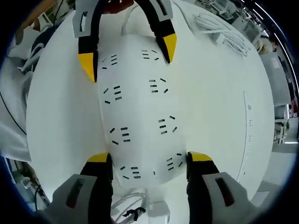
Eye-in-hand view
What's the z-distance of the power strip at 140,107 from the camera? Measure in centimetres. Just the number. 9.8
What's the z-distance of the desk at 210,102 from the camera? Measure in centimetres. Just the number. 14.3
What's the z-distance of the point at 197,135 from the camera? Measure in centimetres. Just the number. 13.5
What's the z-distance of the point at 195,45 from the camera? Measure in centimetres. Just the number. 15.4
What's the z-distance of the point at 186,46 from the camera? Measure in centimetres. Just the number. 15.0
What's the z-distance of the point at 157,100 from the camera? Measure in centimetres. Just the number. 10.4
